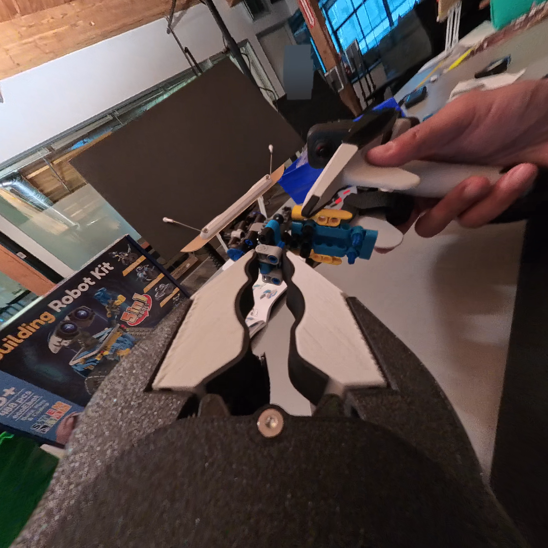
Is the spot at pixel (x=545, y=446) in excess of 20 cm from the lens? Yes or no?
No.
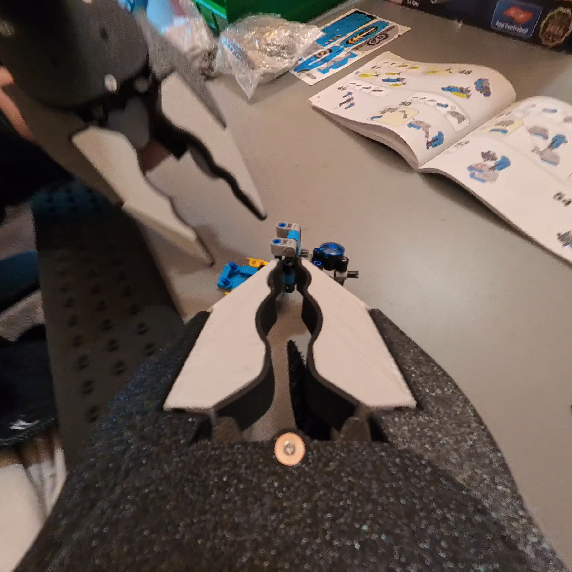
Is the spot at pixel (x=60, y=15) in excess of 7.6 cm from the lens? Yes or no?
Yes.
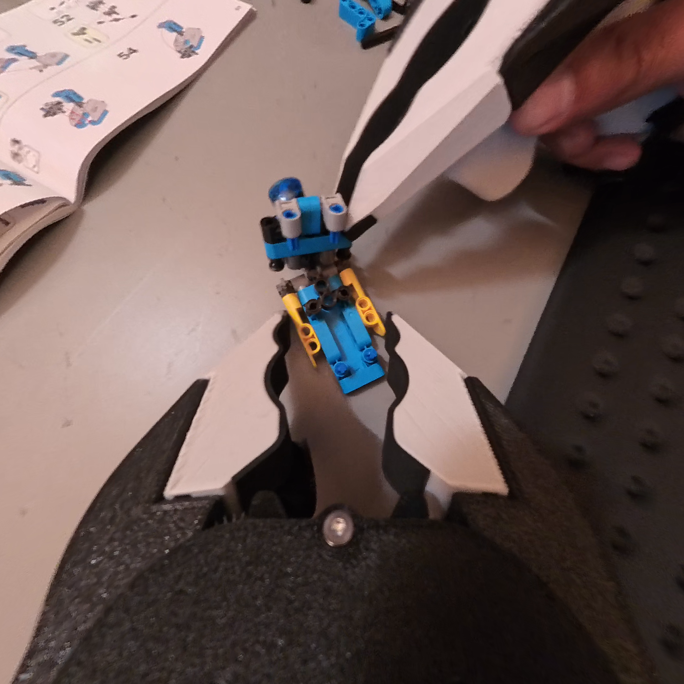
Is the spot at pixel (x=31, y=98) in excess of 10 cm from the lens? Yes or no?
Yes.
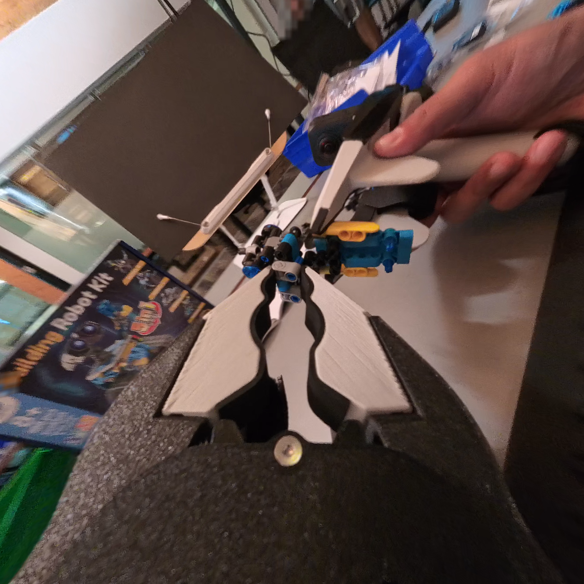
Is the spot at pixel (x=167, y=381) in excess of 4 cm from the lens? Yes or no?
Yes.
